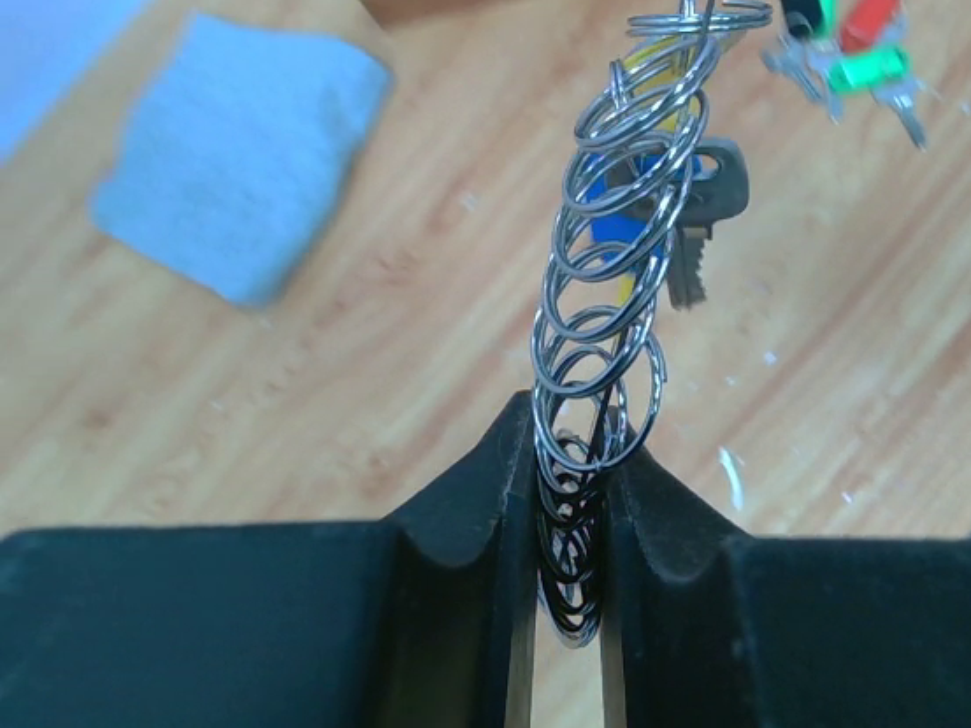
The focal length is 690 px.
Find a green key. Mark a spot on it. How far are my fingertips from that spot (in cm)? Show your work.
Where the fingertips would meet: pixel (569, 414), depth ≈ 14.9 cm
Green key: pixel (875, 67), depth ≈ 41.3 cm
Ahead = object depth - fingertip depth = 41.3 - 14.9 = 26.4 cm
Right of the fingertips ≈ 18.5 cm
Down from the fingertips ≈ -17.8 cm
Distance = sqrt(ahead^2 + right^2 + down^2) = sqrt(26.4^2 + 18.5^2 + (-17.8)^2) = 36.8 cm
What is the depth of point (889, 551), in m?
0.034
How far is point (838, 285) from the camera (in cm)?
39.6
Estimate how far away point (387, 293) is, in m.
0.456
